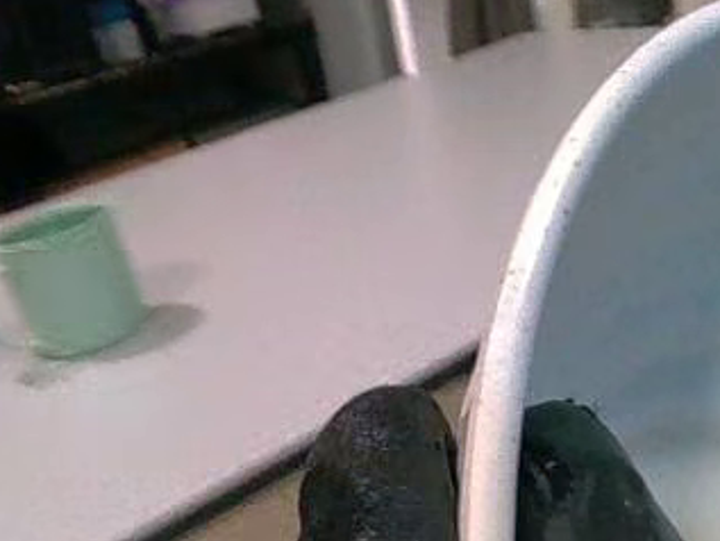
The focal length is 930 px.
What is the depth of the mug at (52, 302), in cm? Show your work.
Physical size ~ 8.9 cm
Edges: (22, 223), (72, 355)
Size in pixels = sqrt((72 - 22)**2 + (355 - 223)**2) = 141 px
Depth = focal length * physical size / size in pixels = 930 * 8.9 / 141 = 58.7 cm
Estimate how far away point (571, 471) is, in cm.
7.1
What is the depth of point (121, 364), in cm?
54.3
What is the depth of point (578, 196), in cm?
8.0
